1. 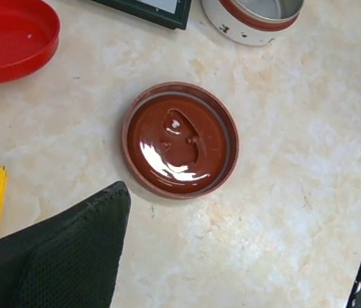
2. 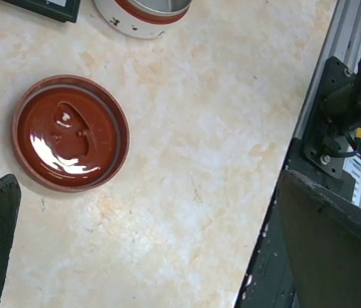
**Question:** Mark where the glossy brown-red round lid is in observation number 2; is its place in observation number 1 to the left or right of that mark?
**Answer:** right

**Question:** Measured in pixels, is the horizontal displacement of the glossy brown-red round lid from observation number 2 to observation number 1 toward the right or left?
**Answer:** right

